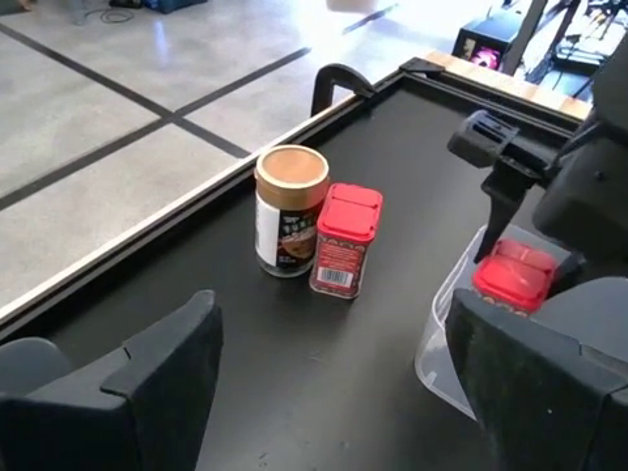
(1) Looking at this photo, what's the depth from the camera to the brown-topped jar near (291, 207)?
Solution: ~37.1 centimetres
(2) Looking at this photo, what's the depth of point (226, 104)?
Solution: ~231.4 centimetres
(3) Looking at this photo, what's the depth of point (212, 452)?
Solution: ~30.2 centimetres
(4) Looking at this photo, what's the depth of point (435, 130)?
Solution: ~70.7 centimetres
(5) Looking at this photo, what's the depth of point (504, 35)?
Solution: ~238.0 centimetres
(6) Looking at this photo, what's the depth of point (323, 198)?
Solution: ~38.9 centimetres
